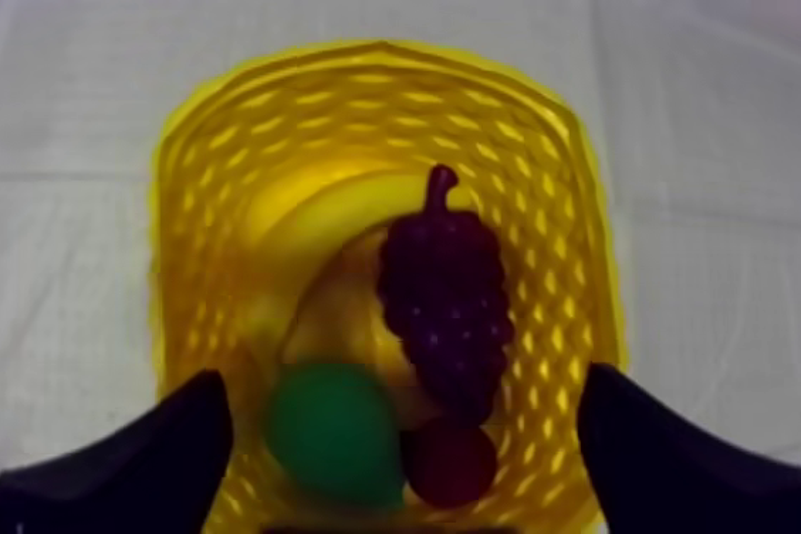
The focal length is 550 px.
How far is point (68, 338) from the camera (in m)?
0.251
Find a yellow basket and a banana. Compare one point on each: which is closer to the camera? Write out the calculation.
Yellow basket: pixel (325, 114), depth ~ 23.0 cm
Banana: pixel (365, 200), depth ~ 26.8 cm
Comparison: 23.0 < 26.8
Closer to the camera: yellow basket
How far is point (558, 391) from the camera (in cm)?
24.5
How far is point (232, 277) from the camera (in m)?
0.228
